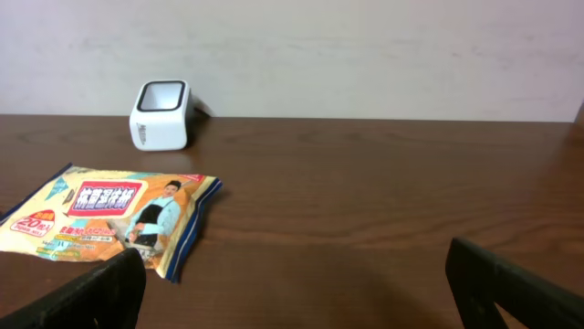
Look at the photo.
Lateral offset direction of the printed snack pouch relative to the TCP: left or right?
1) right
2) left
2
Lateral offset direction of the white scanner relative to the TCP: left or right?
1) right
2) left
2
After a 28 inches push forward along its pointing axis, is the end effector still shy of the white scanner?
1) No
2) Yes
1
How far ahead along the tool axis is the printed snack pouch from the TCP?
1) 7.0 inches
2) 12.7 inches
1
